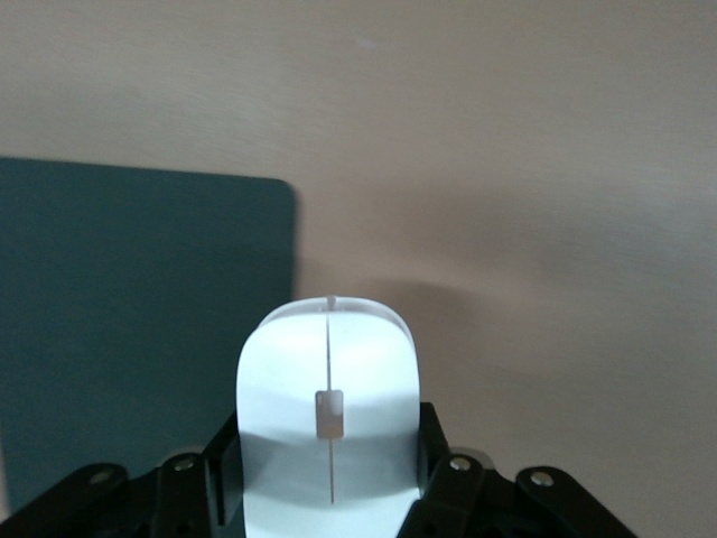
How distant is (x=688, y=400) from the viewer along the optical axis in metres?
0.198

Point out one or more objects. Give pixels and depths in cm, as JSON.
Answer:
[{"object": "small white glossy oval mouse", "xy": [329, 420], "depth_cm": 13.8}]

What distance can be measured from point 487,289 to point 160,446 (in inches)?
7.17

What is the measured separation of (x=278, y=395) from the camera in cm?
13.7

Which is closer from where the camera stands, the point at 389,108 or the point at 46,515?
the point at 46,515

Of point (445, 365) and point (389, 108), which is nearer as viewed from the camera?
point (389, 108)

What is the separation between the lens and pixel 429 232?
0.625 ft

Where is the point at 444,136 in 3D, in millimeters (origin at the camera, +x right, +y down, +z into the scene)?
(34, -57, 181)

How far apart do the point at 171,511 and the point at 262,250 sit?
0.121 meters

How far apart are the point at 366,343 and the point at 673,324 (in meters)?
0.148

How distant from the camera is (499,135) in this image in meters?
0.179

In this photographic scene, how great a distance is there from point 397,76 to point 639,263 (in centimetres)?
13.1

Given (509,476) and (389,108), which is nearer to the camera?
(389,108)

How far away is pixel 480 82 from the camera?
0.175 metres

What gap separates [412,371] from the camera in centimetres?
13.9

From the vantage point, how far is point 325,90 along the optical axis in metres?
0.181

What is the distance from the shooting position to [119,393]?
0.218 meters

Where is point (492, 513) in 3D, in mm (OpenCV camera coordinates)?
(32, 59, 105)
